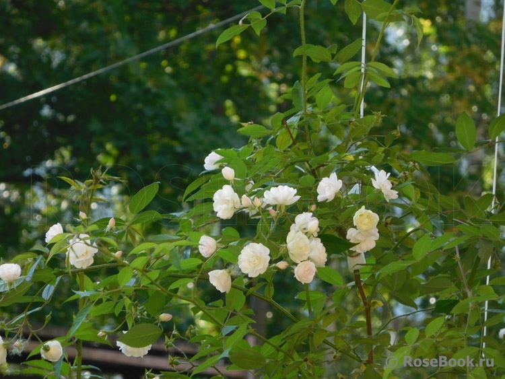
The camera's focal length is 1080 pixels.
- Can u tell how long the green leaf seen at <141, 335> is
[centimeters]
- about 5 cm
- open gripper how much for the green leaf seen at <141, 335>? [centimeters]
- about 3 cm
- Longest side of the cream colored rose seen at <281, 196> — how long? [centimeters]
- about 4 cm
- Using depth, how far is the green leaf seen at <141, 335> from the cream colored rose seen at <281, 196>? [centimeters]
- about 23 cm
